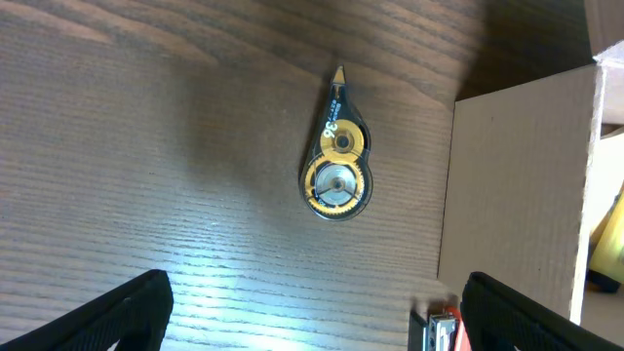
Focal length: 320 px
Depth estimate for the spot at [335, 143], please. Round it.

Around 20 cm.

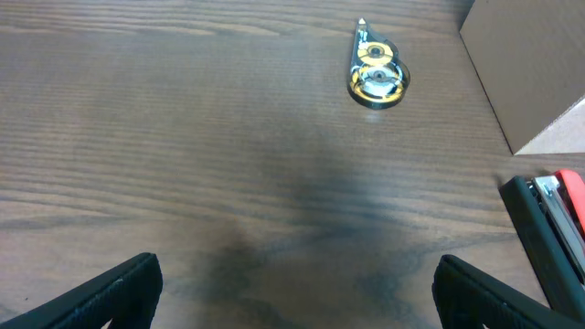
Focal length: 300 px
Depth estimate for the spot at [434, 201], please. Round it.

Around 19 cm.

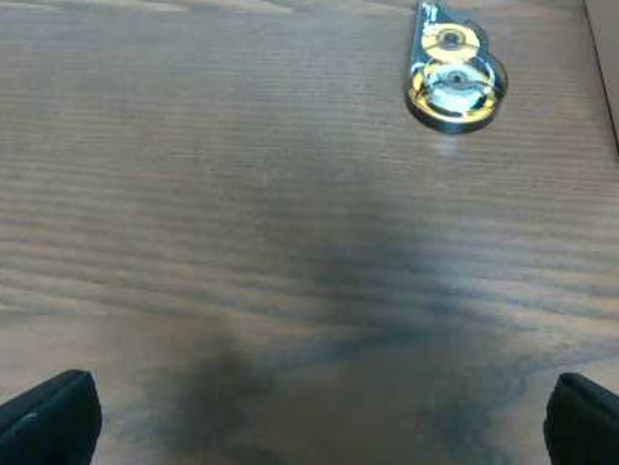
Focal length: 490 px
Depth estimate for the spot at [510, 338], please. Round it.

Around 18 cm.

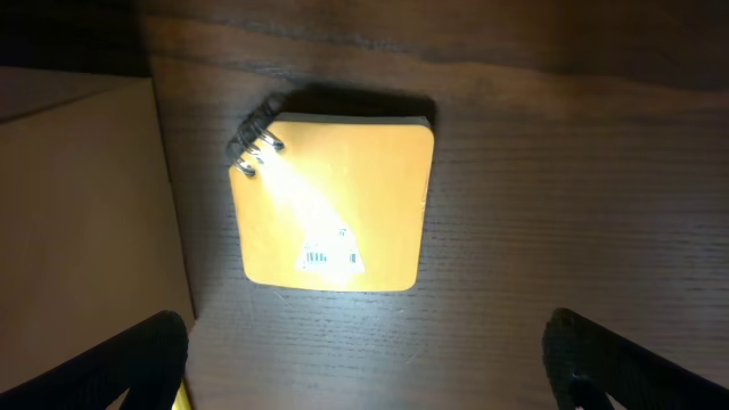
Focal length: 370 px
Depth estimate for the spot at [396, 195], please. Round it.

Around 15 cm.

